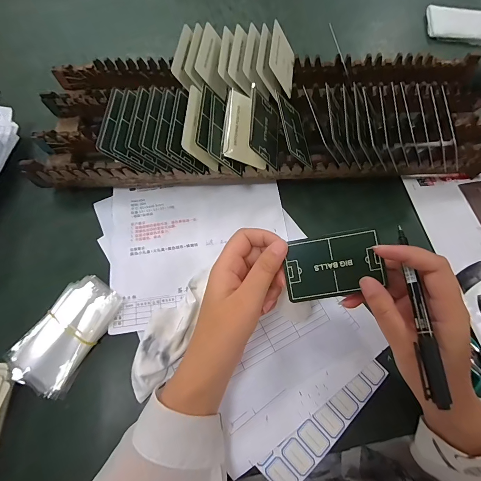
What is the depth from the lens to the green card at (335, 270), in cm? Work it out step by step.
Edges: (285, 277), (383, 260)
Physical span across the line of sight ~ 8.6 cm
Span in the image = sqrt((383 - 285)**2 + (277 - 260)**2) = 99 px
Focal length ~ 280 px
Distance from the camera = focal length * physical span / span in the image = 280 * 8.6 / 99 = 24.3 cm
